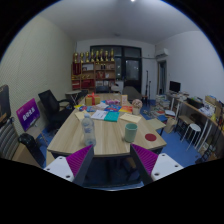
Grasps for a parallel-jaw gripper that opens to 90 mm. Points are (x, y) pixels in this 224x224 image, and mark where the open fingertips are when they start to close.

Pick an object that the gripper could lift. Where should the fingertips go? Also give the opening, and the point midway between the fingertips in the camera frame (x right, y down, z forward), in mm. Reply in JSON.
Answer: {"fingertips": [[124, 129], [137, 131]], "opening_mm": 90, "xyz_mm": [121, 122, 555]}

